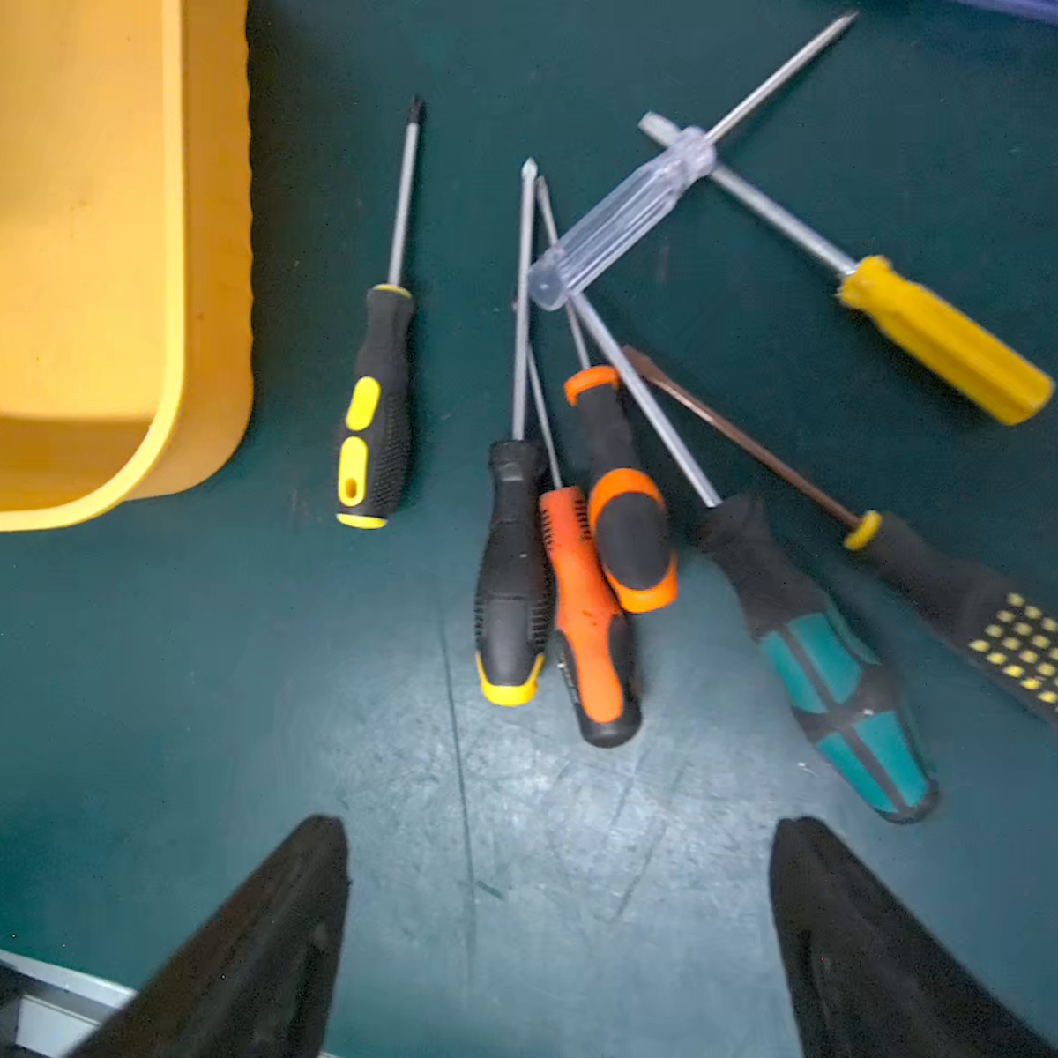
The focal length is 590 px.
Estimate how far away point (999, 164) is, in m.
0.204
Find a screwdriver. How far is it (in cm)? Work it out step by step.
Location: (984, 368)
Endpoints: (715, 167), (1039, 410)
Size in pixels = sqrt((1039 - 715)**2 + (410 - 167)**2) = 405 px
Physical size ~ 13.0 cm
Distance = focal length * physical size / size in pixels = 590 * 13.0 / 405 = 18.9 cm
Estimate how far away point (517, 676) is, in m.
0.206
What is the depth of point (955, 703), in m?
0.203
